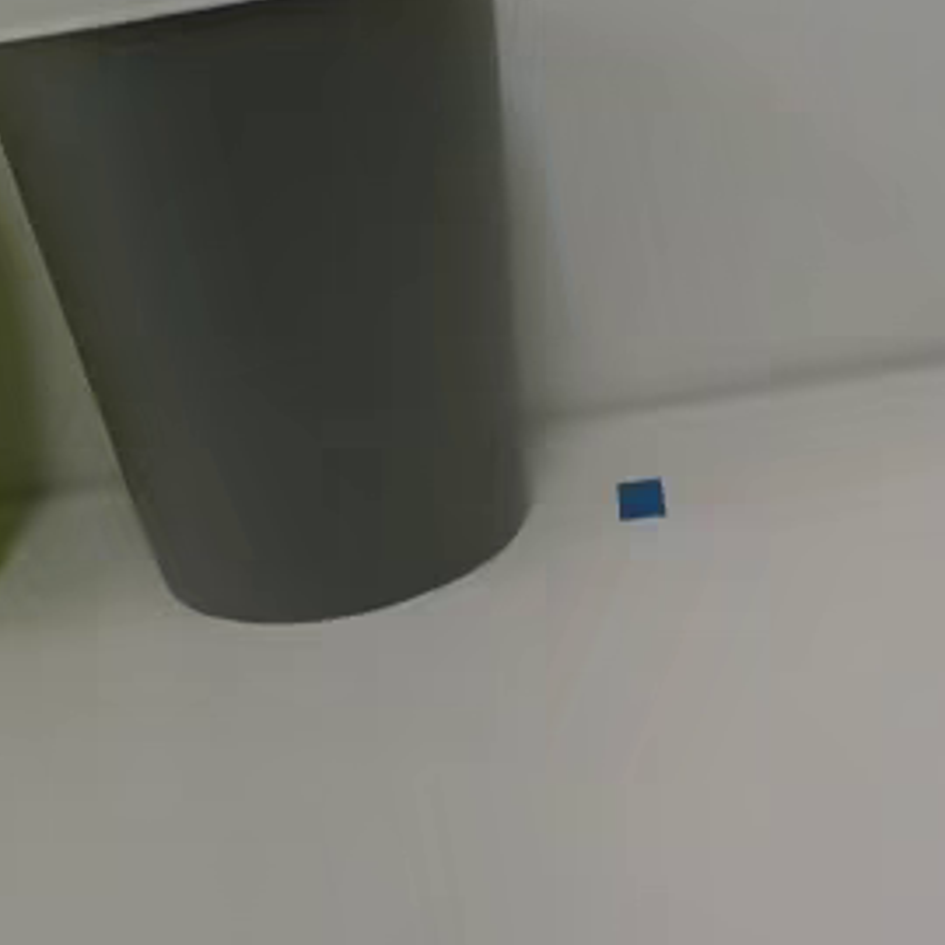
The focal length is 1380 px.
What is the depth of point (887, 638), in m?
0.445
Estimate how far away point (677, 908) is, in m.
0.343
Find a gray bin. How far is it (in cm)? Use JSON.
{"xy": [288, 285], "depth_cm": 46.8}
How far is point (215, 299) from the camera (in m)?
0.469
